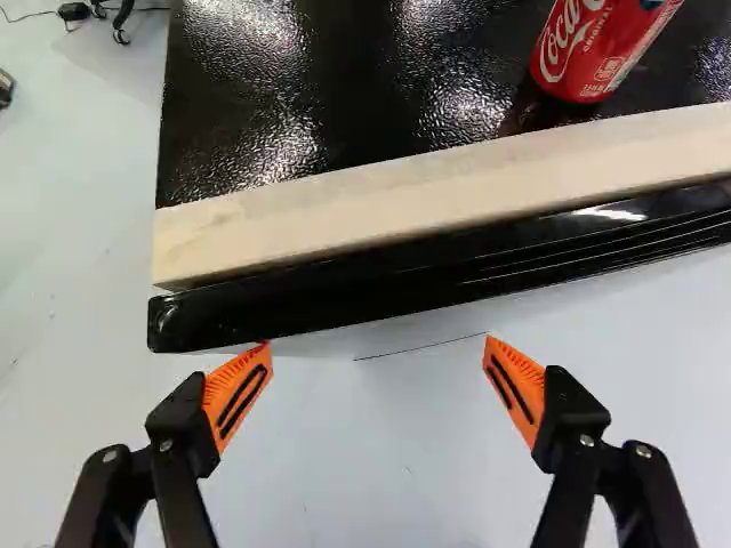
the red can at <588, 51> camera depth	140 millimetres
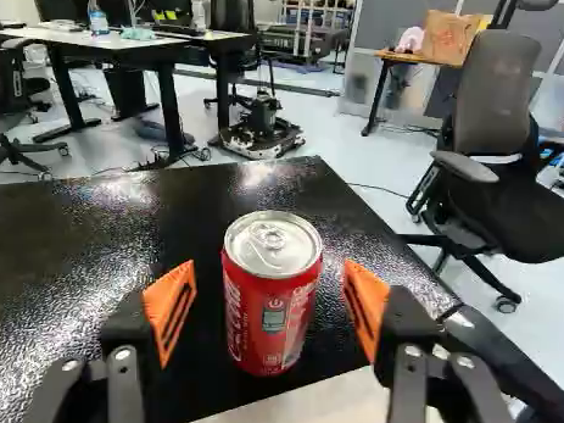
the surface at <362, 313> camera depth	134 millimetres
